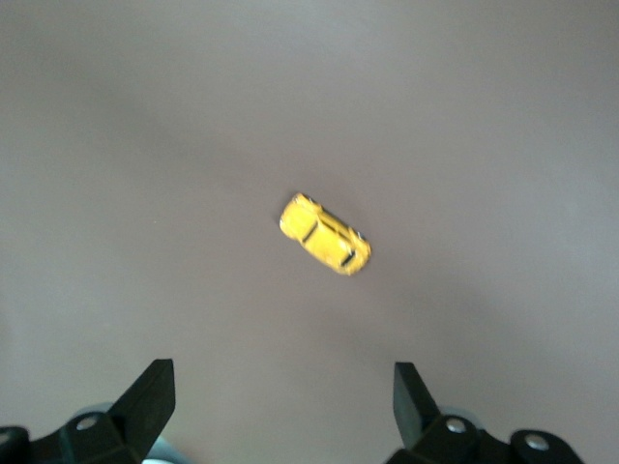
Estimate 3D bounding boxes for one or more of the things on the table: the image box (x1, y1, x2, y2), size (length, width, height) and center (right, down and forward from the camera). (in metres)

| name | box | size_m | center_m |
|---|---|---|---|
| yellow toy car | [280, 193, 370, 276] | [0.104, 0.045, 0.025] | [0.017, 0.004, 0.411] |

